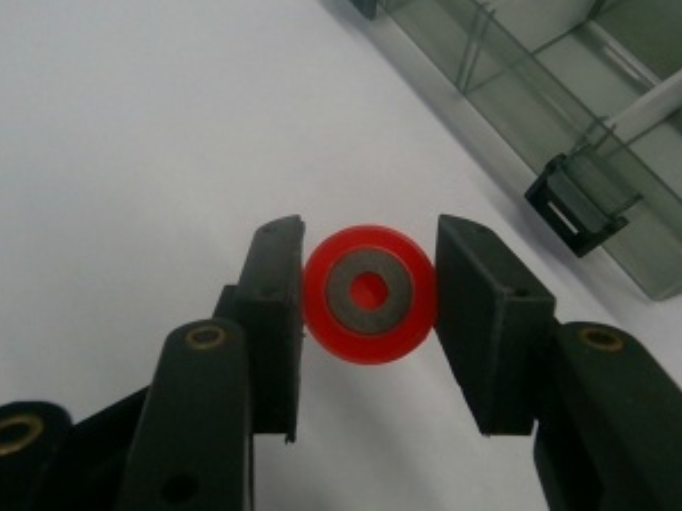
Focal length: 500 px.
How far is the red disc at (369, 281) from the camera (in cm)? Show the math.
True size ≈ 2.4 cm
Endpoints: (369, 226), (369, 363)
Apparent size = 363 - 226 = 137 px
Distance from the camera = focal length · true size / apparent size = 500 · 2.4 / 137 = 8.8 cm
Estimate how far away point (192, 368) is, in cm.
6.2
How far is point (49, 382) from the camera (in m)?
0.15
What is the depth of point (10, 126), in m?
0.19
